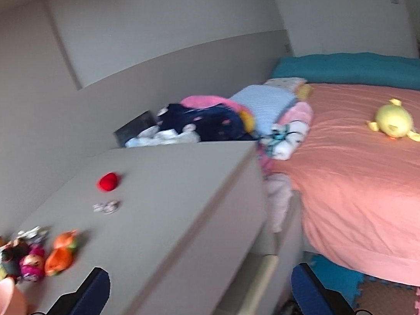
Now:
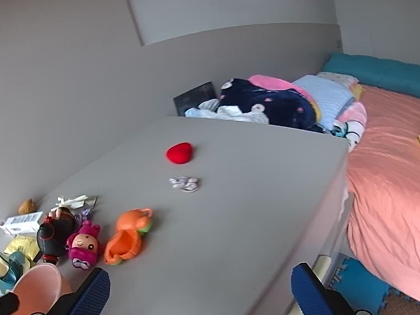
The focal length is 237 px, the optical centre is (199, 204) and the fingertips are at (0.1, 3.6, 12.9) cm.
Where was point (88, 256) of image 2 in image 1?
[34, 271]
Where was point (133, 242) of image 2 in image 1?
[64, 256]
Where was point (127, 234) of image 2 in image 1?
[60, 251]
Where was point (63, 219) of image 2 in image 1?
[20, 246]
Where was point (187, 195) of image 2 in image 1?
[110, 216]
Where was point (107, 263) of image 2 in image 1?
[48, 275]
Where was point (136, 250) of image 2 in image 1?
[67, 262]
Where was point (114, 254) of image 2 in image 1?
[51, 267]
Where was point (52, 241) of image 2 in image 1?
[12, 263]
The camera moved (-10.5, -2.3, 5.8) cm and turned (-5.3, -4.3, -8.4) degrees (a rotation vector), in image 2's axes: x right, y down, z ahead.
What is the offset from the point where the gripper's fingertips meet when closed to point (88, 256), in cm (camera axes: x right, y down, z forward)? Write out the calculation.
In image 1: (34, 271)
Lens distortion: too large to triangulate
Depth by eye ~ 25.2 cm
Right of the camera ~ -13.0 cm
Down from the camera ~ 6.1 cm
From the fingertips = (right, down, depth) - fingertips = (-13.0, 6.1, 25.2) - (0.1, 3.6, 12.9) = (-13.1, 2.5, 12.3) cm
Would closing now pinch that exact spot? no
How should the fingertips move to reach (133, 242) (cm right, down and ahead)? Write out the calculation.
In image 1: (64, 256)
Lens distortion: too large to triangulate
Depth by eye ~ 26.2 cm
Right of the camera ~ -7.5 cm
Down from the camera ~ 4.4 cm
From the fingertips = (right, down, depth) - fingertips = (-7.5, 4.4, 26.2) - (0.1, 3.6, 12.9) = (-7.6, 0.8, 13.3) cm
Would closing now pinch that exact spot? no
